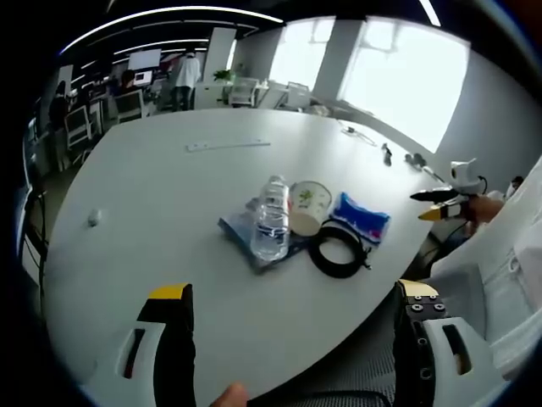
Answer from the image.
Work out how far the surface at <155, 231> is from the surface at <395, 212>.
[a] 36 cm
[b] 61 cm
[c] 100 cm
b
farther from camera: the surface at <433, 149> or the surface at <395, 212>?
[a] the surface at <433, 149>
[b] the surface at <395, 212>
a
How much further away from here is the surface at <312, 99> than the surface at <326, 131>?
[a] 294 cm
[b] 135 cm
b
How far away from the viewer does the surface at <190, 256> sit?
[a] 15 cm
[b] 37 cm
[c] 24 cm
c
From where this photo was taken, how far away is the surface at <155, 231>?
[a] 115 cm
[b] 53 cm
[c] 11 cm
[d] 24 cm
d
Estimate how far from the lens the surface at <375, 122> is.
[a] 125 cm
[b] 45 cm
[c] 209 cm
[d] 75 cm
c
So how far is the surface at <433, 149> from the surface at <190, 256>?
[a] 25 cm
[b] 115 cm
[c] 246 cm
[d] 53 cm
c
